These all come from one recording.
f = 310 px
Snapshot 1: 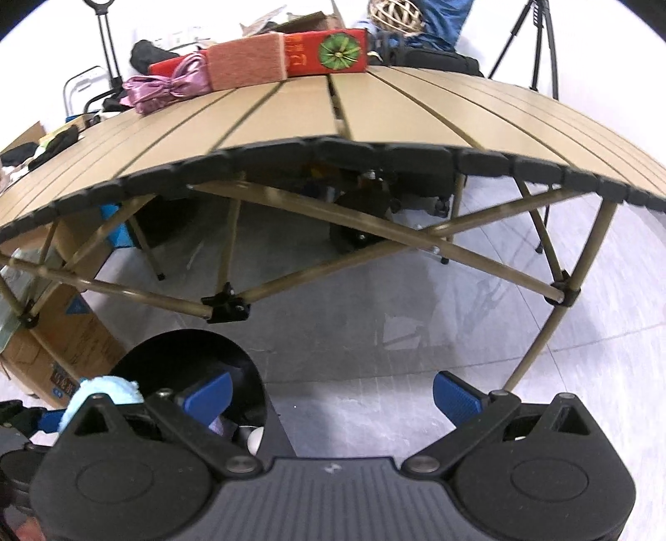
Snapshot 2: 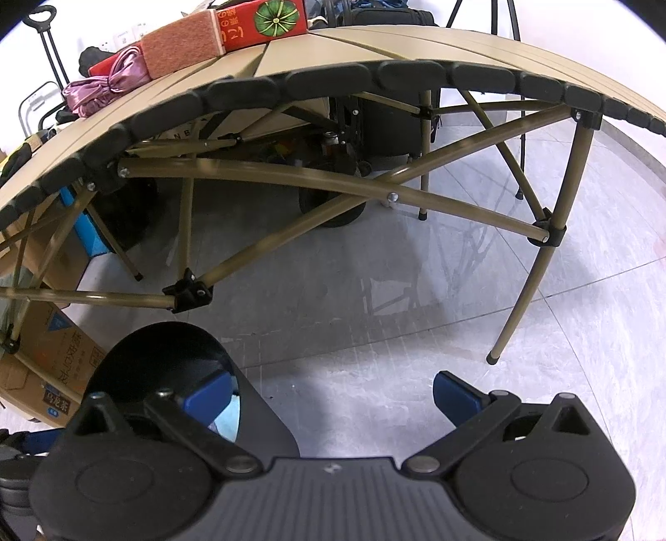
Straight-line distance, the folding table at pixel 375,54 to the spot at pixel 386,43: 0.06 metres.
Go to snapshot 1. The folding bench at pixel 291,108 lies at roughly 0.17 metres from the camera.
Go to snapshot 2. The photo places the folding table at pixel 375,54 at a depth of 0.10 metres.
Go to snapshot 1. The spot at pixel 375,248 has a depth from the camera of 0.27 metres.
